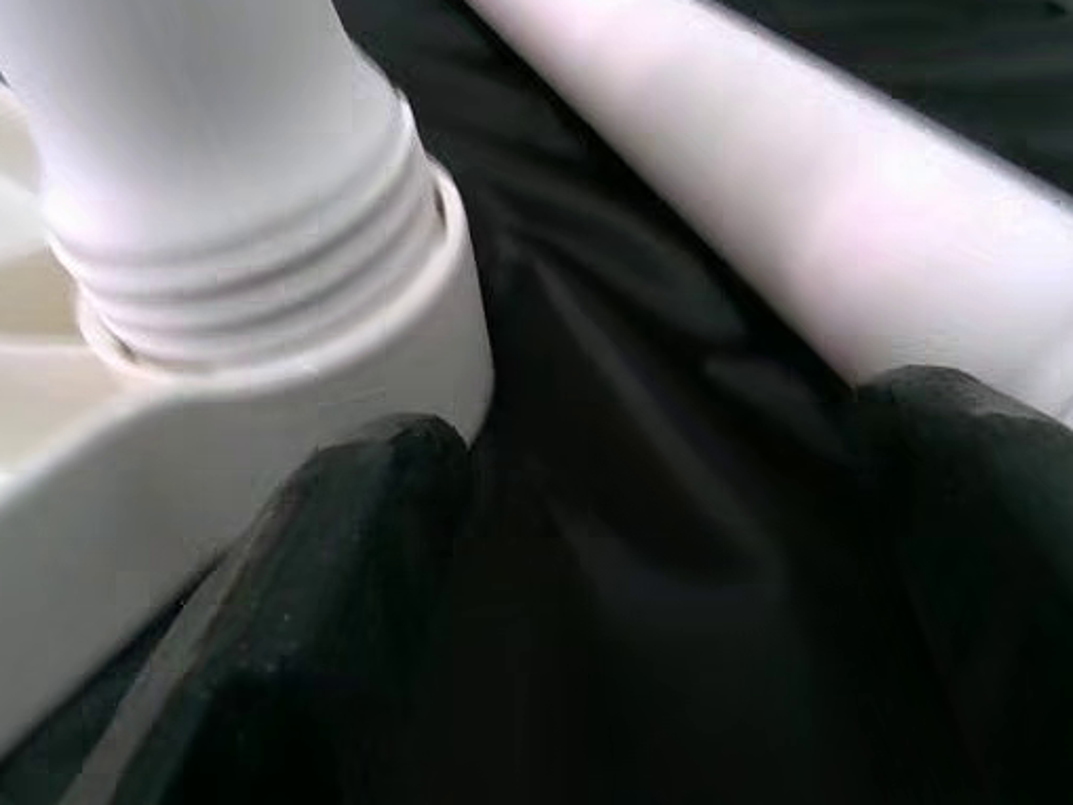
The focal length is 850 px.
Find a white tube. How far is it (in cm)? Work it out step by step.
Pixel: (235, 159)
Edges: (36, 138), (330, 5)
Size in the image = √((330 − 36)² + (138 − 5)²) = 323 px
True size ≈ 3.7 cm
Depth = focal length × true size ÷ size in the image = 850 × 3.7 ÷ 323 = 9.7 cm
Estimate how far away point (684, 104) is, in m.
0.174
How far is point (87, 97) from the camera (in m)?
0.092
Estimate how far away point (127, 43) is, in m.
0.089
